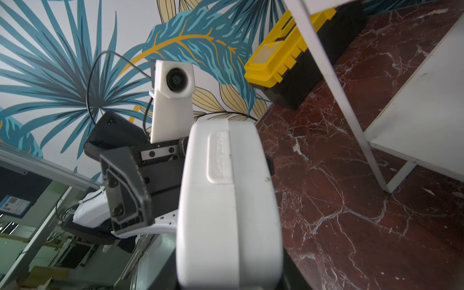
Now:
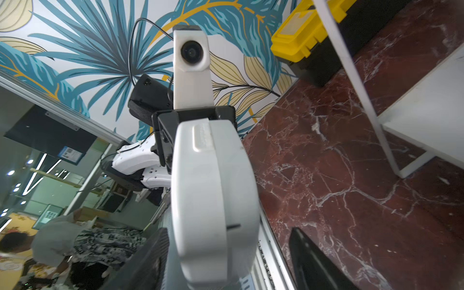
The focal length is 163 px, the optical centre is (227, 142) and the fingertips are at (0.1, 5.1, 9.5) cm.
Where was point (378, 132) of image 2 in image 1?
[364, 149]
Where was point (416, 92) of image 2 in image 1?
[393, 108]
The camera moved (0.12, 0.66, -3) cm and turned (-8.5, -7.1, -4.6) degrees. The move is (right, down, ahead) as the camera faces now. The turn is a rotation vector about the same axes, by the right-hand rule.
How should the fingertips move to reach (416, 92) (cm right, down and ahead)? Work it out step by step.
In image 1: (393, 108)
Lens distortion: small
With the camera's turn undone = (393, 108) rotated by (8.5, 7.1, 4.6) degrees = (453, 91)
Disparity in x = 453 - 416 = 37 px
Pixels from centre = 453 - 227 = 226 px
Depth = (focal length * move right - pixels from centre * move ahead) / disparity = (163 * 0.12 - 226 * (-3)) / 37 = (19.56 - (-678)) / 37 = 697.56 / 37 = 18.9 cm
Right of the camera ≈ 22.0 cm
Down from the camera ≈ -5.4 cm
Offset = (right, down, depth) - fingertips = (22.0, -5.4, 18.9) - (0.1, 5.1, 9.5) = (21.9, -10.5, 9.4) cm
Would closing now pinch that exact spot? no
